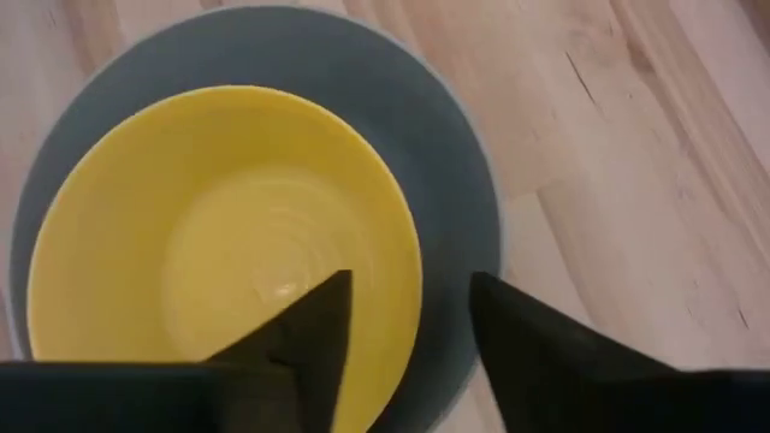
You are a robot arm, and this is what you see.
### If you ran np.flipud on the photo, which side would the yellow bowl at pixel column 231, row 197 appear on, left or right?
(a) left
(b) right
a

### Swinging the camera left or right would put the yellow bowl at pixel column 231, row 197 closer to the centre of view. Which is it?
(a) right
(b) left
b

